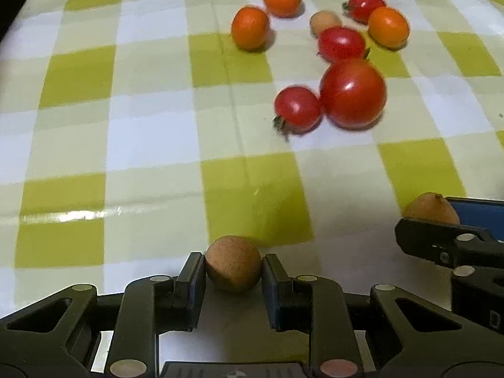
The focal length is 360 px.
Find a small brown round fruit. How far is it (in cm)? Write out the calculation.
Position in the image: (232, 259)
Endpoints: (233, 236), (233, 292)
Apparent size = 292 - 236 = 56 px
Physical size ≈ 2.5 cm
Distance = focal length * physical size / apparent size = 360 * 2.5 / 56 = 16.1 cm
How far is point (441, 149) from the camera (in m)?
0.220
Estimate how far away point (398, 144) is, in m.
0.221
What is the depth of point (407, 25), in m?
0.247
